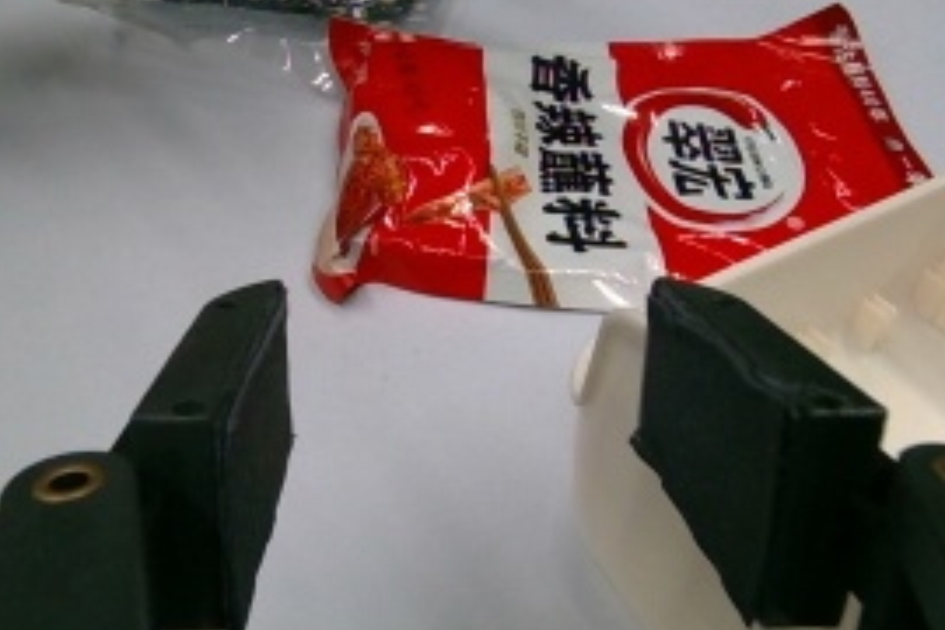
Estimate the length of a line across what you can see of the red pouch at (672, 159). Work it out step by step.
Real size ≈ 20.9 cm
Endpoints: (341, 169), (915, 153)
Apparent size = √((915 - 341)² + (169 - 153)²) = 574 px
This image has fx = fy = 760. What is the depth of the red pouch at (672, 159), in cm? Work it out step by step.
Distance from the camera = focal length × real size / apparent size = 760 × 20.9 / 574 = 27.7 cm
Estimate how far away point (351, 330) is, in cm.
23.8
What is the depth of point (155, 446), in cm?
7.0
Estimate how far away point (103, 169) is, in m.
0.303
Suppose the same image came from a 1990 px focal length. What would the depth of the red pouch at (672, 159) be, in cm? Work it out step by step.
Distance from the camera = focal length × real size / apparent size = 1990 × 20.9 / 574 = 72.5 cm
